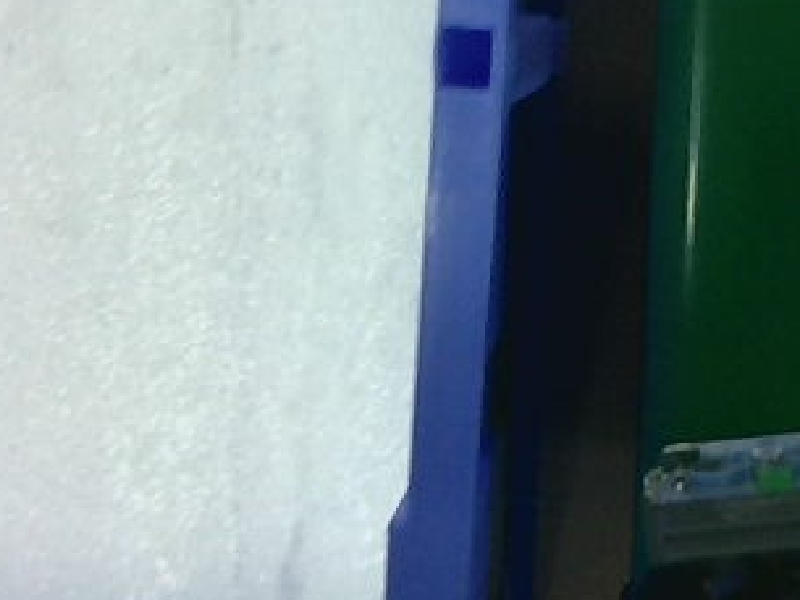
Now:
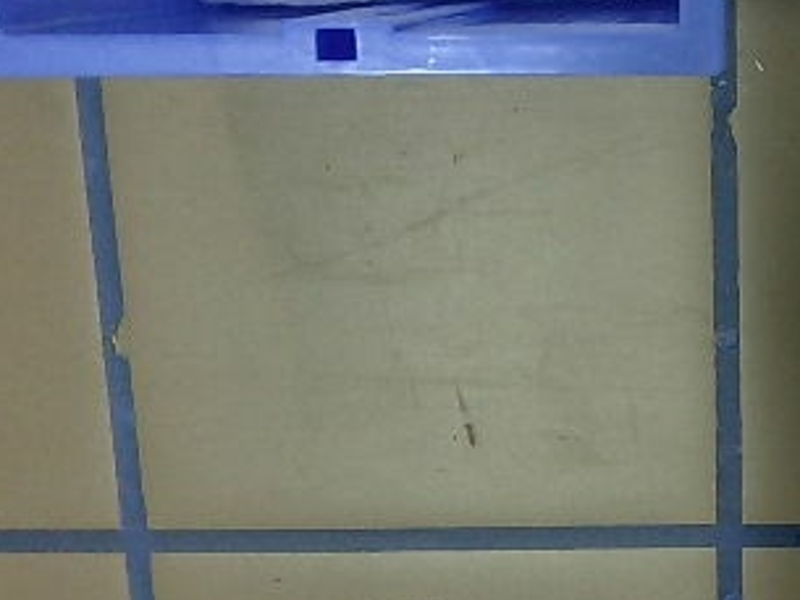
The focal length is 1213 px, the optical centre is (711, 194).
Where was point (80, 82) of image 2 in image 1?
out of view
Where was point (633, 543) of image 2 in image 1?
out of view
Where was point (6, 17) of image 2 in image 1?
out of view
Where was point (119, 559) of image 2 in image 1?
out of view
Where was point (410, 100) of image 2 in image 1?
out of view
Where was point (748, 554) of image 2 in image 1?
out of view
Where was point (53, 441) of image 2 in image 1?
out of view
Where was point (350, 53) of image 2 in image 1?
out of view
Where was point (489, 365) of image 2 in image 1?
out of view
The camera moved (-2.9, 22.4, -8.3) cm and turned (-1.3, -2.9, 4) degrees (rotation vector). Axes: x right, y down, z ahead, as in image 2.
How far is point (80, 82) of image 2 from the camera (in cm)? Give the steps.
Same point in image 1: out of view, so can't triangulate
Depth ≈ 45.2 cm
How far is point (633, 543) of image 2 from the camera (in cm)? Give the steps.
Same point in image 1: out of view, so can't triangulate
Depth ≈ 48.4 cm
